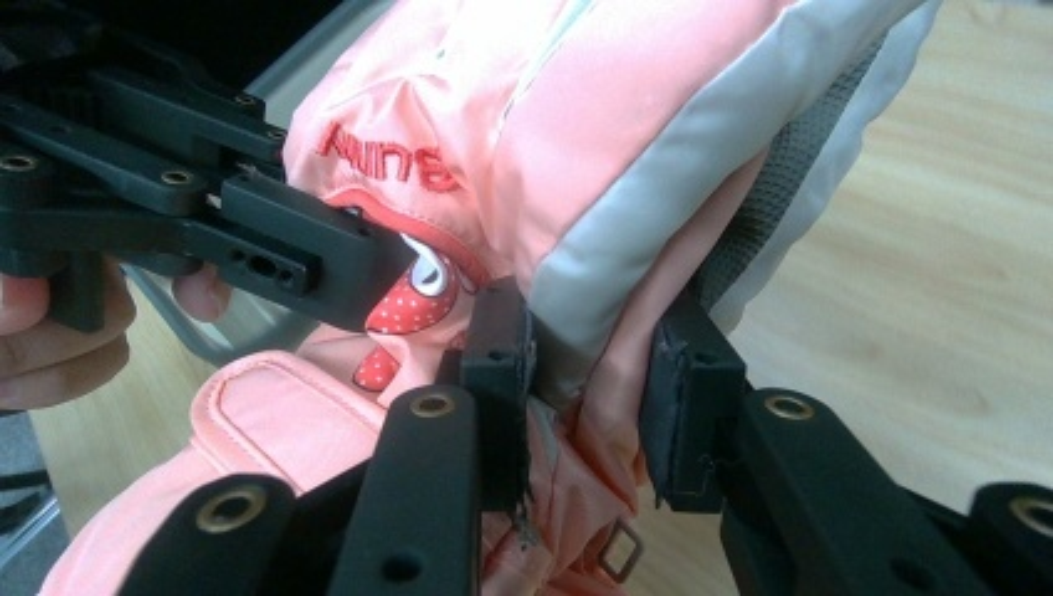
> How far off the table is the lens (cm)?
25.1 centimeters
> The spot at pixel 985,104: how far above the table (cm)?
0.0 centimeters
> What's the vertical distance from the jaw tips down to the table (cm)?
15.5 centimeters
